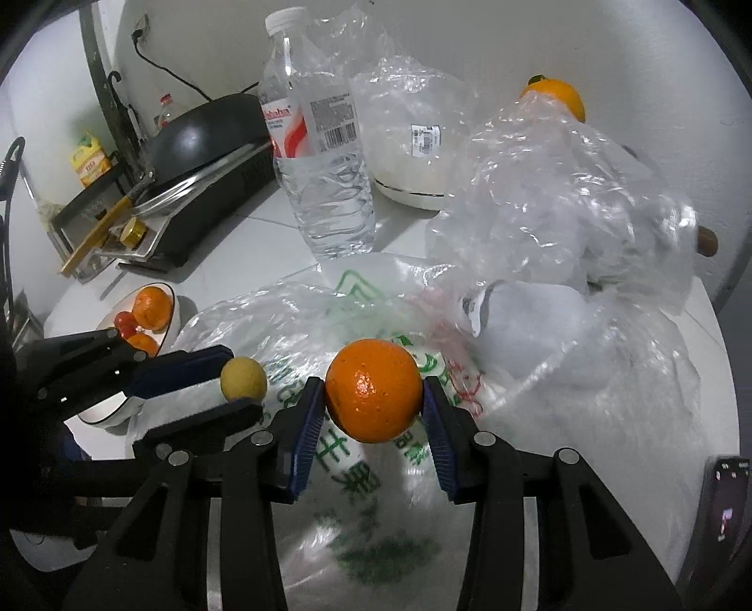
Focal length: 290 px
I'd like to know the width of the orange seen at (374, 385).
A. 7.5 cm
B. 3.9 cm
B.

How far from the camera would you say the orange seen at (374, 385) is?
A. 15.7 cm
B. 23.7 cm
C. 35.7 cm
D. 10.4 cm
D.

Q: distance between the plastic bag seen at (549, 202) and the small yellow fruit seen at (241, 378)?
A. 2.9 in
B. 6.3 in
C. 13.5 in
B.

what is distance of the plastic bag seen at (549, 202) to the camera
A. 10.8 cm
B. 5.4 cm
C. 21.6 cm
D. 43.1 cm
A.

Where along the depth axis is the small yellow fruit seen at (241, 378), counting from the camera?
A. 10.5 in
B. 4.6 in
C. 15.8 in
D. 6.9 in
B.

